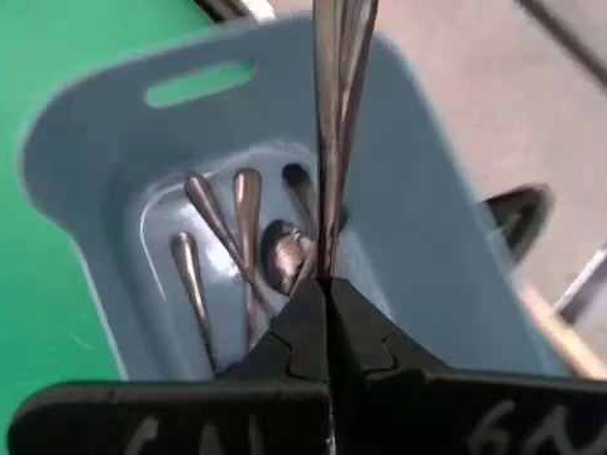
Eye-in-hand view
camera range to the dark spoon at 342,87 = 10 cm
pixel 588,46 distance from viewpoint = 154 cm
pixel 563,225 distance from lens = 136 cm
